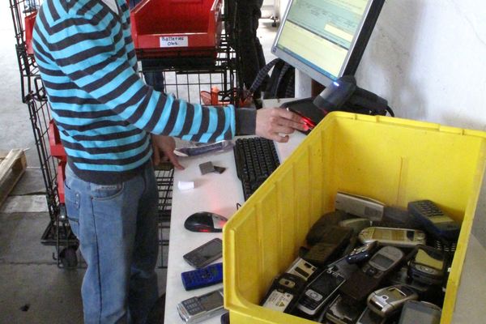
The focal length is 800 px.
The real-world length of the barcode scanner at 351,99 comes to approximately 0.17 m.
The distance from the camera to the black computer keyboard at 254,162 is 1.95 m.
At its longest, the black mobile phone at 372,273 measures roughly 0.12 m.
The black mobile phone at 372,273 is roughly 0.04 m across.
